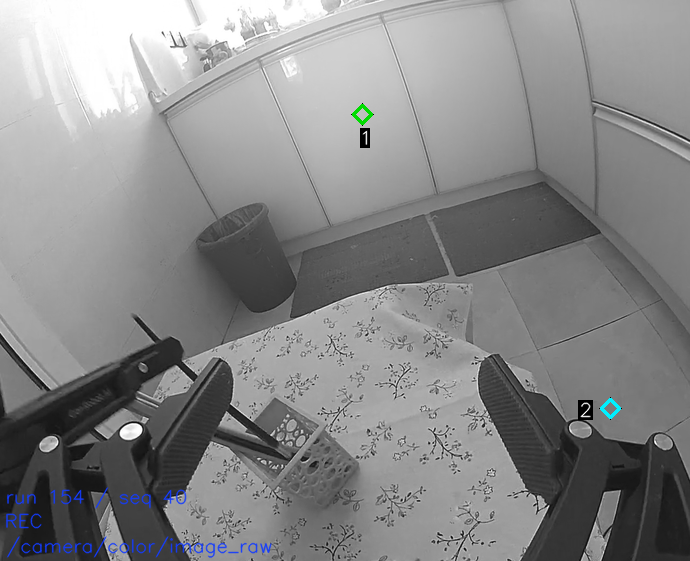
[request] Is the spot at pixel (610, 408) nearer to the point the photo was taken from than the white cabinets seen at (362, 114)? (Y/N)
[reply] Y
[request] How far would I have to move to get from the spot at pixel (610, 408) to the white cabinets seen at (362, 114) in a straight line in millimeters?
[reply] I get 1037mm.
